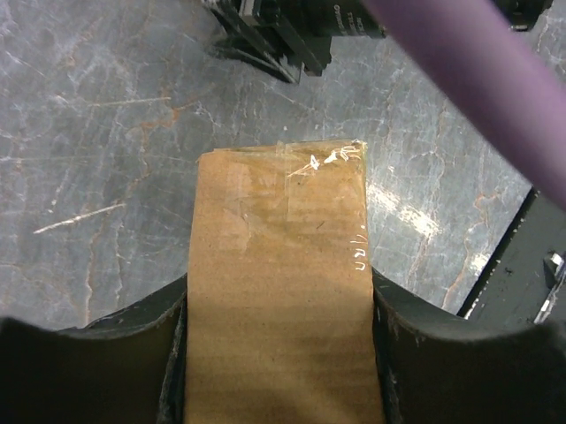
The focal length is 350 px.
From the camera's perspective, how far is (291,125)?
0.282m

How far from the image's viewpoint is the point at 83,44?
0.256 meters

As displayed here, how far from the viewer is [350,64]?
0.945ft

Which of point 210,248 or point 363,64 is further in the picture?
point 363,64

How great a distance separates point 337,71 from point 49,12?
0.723 feet

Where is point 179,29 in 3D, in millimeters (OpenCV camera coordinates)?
(-85, -142, 266)

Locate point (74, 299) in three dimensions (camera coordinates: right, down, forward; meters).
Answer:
(-0.162, 0.065, 0.261)

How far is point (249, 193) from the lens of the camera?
10.6 centimetres

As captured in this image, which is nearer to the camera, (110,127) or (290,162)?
(290,162)

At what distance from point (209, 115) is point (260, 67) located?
5.4 cm

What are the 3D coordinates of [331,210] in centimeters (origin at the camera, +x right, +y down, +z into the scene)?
(1.3, -0.1, 10.3)

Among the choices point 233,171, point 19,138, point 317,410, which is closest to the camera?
point 317,410

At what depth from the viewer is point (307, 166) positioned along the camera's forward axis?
0.355 ft

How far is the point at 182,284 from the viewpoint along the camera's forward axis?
0.104 metres

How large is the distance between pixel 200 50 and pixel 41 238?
18.7 cm

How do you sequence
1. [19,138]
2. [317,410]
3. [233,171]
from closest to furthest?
[317,410] < [233,171] < [19,138]

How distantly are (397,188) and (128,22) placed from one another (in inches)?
9.88

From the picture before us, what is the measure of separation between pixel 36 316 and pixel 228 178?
0.244m

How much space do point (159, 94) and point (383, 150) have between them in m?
0.186

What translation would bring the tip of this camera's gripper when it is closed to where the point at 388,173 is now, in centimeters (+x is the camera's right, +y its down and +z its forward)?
(8.7, -5.2, 14.7)

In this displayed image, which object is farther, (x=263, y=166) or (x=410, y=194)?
(x=410, y=194)

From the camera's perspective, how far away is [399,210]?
29.9cm

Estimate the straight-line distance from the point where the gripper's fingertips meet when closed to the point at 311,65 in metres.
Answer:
0.128

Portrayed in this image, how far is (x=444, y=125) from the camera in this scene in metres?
0.302

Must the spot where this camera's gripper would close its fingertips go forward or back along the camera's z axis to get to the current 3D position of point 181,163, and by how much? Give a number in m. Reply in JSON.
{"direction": "forward", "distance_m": 0.121}

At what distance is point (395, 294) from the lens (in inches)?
3.77

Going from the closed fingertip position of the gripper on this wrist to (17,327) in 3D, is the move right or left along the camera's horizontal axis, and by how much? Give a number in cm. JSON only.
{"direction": "left", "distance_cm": 2.5}
